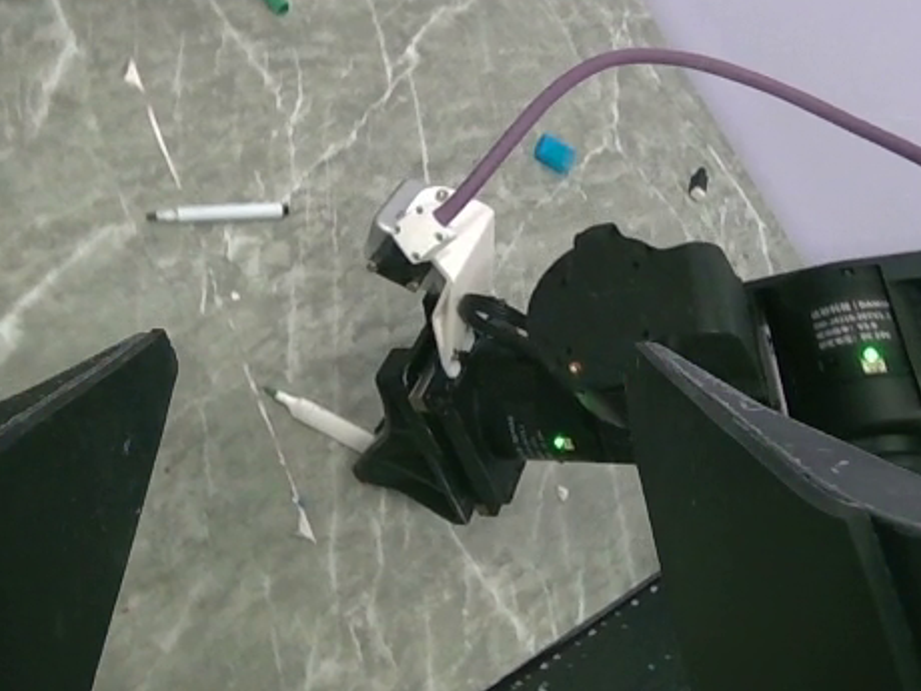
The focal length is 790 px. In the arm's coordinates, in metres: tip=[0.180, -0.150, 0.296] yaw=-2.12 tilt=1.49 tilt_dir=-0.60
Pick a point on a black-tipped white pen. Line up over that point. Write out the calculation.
Black-tipped white pen: at (243, 209)
Where the gripper would land: (108, 603)
Offset right in the picture ~ 0.025 m
Offset up in the picture ~ 0.229 m
Picture right, in the arm's axes = (cos(yaw), sin(yaw)) = (cos(-2.12), sin(-2.12)) = (-0.522, -0.853)
Picture up, in the arm's axes = (-sin(yaw), cos(yaw)) = (0.853, -0.522)
Move = offset right * picture right + offset up * picture up = 0.025 * (-0.522, -0.853) + 0.229 * (0.853, -0.522) = (0.182, -0.141) m
Target = tip + move = (0.180, -0.150) + (0.182, -0.141) = (0.362, -0.291) m
Length of the move = sqrt(0.182**2 + (-0.141)**2) = 0.230 m
Lined up already (within 0.02 m)? 0.230 >= 0.02, so no
